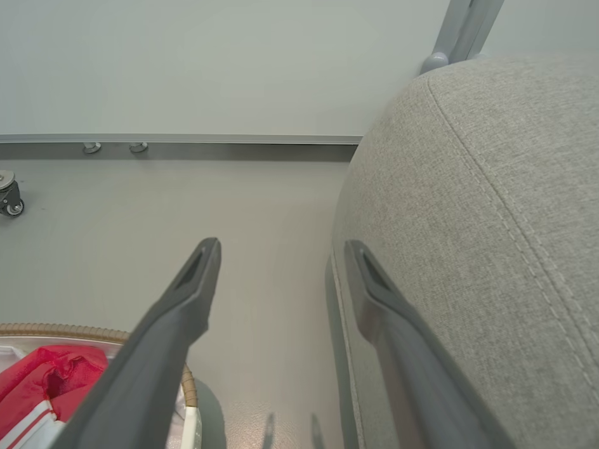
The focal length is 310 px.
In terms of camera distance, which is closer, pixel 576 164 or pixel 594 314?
pixel 594 314

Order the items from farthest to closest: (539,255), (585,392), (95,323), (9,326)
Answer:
(95,323) > (9,326) > (539,255) > (585,392)

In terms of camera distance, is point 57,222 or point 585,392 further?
point 57,222

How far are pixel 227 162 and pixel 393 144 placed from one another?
1.562 ft

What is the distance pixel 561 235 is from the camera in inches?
5.83

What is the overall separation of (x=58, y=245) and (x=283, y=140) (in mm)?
455

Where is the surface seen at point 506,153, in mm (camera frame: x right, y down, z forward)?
(116, -40, 183)

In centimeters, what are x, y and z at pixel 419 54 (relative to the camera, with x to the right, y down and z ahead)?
(19.1, -27.1, 50.5)

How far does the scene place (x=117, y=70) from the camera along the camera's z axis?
483 millimetres

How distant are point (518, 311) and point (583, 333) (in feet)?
0.07

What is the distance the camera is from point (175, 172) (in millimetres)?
631

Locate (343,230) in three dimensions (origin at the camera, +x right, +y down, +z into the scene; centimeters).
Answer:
(4.6, 0.6, 33.1)

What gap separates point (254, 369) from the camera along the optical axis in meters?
0.41

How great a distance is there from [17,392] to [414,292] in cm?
33.9

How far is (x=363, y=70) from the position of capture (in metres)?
0.52

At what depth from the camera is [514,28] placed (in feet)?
1.59

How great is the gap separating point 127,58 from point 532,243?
0.57 meters

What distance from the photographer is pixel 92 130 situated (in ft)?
1.85

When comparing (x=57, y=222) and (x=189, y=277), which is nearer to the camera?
(x=189, y=277)

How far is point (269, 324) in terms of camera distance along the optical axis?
17.48 inches

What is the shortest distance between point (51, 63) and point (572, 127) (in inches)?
26.00

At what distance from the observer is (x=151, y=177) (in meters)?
0.62

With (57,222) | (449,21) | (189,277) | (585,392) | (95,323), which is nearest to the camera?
(189,277)
